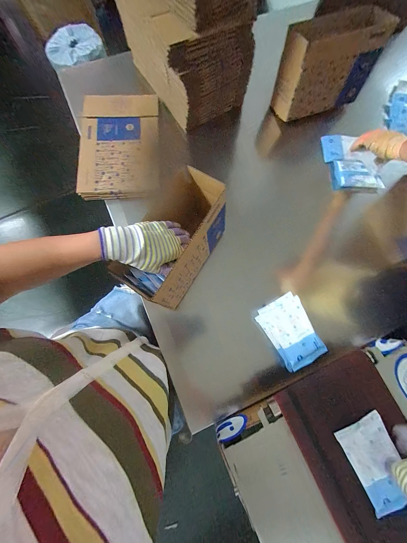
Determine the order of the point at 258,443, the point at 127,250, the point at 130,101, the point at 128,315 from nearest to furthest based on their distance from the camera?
the point at 127,250, the point at 258,443, the point at 128,315, the point at 130,101

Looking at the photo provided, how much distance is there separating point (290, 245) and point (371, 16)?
0.629 metres

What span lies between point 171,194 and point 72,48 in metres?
1.448

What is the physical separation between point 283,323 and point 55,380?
393mm

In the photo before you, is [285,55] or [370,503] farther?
[285,55]

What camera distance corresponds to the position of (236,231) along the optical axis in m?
0.970

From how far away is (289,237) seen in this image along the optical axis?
0.881m

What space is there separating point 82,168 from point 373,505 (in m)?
0.908

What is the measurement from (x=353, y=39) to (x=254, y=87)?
628mm

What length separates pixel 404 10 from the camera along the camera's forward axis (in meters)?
0.696

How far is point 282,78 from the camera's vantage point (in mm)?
547

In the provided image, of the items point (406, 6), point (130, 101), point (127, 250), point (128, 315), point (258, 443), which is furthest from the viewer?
point (406, 6)

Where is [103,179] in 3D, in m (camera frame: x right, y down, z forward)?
(-0.262, -0.240, 0.532)

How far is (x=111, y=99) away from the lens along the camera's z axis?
580mm

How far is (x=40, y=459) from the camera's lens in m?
0.170

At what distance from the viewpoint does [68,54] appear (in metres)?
1.233

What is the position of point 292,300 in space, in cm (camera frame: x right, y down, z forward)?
(19.3, 6.3, 44.1)

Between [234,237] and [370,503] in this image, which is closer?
[370,503]

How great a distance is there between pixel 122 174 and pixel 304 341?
1.981 feet

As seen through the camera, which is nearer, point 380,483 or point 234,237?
point 380,483

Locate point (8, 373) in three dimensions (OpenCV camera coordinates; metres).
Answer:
(-0.198, 0.104, 0.206)

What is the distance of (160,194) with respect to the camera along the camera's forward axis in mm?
551

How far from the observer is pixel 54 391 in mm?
215
